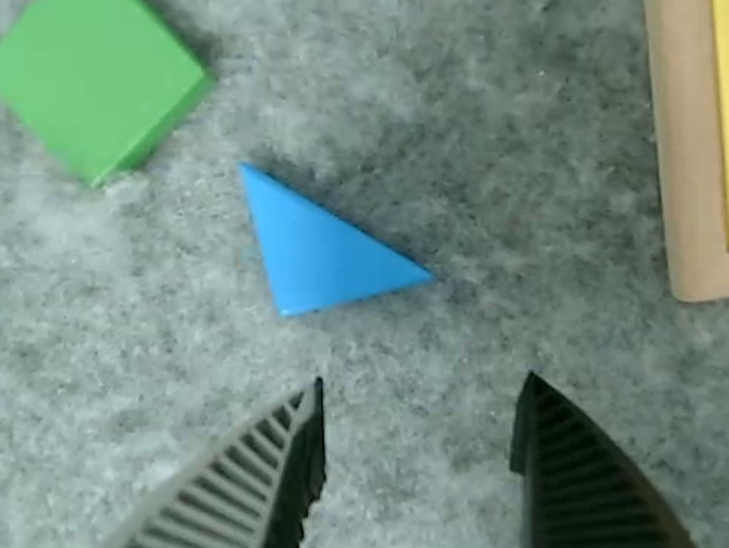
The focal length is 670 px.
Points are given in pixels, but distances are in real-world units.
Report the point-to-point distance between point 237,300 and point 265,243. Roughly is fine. Approx. 2 centimeters
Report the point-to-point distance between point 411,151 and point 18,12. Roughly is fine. Approx. 9 centimeters
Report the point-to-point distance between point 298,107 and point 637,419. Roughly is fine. Approx. 10 centimeters
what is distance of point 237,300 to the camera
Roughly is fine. Approx. 15 centimeters
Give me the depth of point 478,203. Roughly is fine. Approx. 15 centimeters
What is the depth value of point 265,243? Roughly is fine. Approx. 14 centimeters
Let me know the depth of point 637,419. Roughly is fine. Approx. 15 centimeters
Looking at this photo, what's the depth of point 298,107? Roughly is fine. Approx. 15 centimeters
